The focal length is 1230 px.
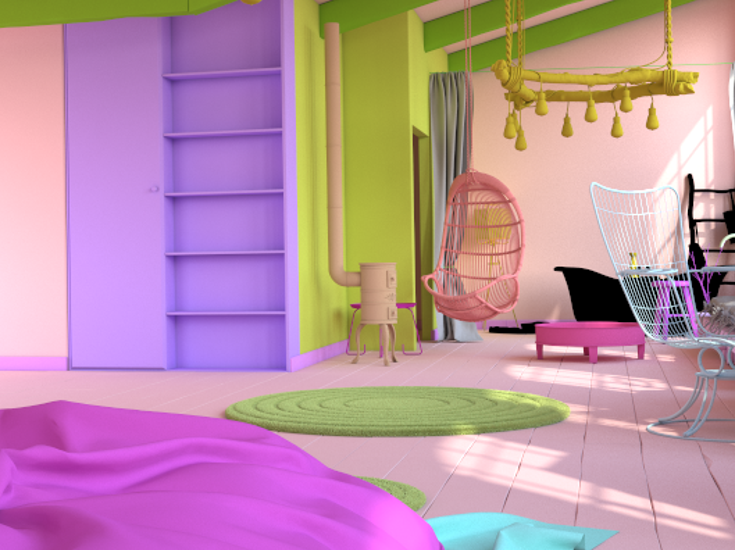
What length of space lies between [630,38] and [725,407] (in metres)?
8.02

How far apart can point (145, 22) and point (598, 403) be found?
15.5 ft

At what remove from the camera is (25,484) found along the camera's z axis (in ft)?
8.24

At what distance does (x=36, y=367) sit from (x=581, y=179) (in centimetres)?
711

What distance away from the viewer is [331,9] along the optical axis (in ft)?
34.7

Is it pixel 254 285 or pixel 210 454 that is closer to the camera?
pixel 210 454

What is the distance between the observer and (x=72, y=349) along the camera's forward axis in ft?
32.0

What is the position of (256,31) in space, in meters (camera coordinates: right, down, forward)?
(-0.88, -1.94, 9.69)

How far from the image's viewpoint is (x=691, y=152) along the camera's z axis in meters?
14.2

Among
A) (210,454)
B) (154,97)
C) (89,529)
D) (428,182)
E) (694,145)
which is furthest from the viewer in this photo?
(694,145)

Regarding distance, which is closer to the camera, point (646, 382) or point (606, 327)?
point (646, 382)

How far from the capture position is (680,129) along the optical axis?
1418 centimetres

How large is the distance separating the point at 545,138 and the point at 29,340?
6.98 m

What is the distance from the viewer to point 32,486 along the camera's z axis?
8.22 feet

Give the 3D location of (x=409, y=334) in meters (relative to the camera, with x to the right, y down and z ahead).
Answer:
(0.38, 0.54, 11.50)

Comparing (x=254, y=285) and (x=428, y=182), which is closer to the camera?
(x=254, y=285)

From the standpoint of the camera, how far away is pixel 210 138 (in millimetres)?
9781

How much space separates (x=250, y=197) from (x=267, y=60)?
1097 mm

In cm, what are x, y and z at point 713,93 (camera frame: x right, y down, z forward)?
(387, -204, 1410)

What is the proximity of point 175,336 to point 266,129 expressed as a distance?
6.02 ft

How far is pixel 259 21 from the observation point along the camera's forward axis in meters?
9.69

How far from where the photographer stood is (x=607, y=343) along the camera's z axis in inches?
391

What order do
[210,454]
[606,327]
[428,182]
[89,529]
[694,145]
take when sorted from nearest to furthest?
[89,529]
[210,454]
[606,327]
[428,182]
[694,145]
